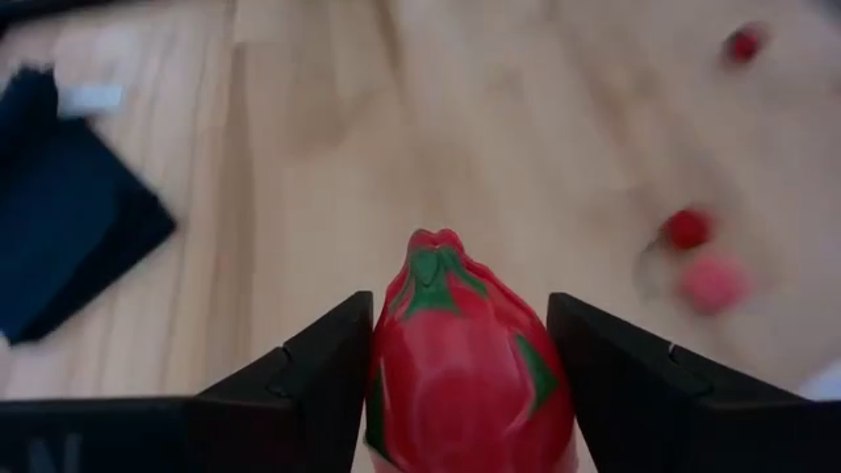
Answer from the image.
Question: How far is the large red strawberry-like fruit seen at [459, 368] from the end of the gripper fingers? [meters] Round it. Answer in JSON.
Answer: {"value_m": 0.03}

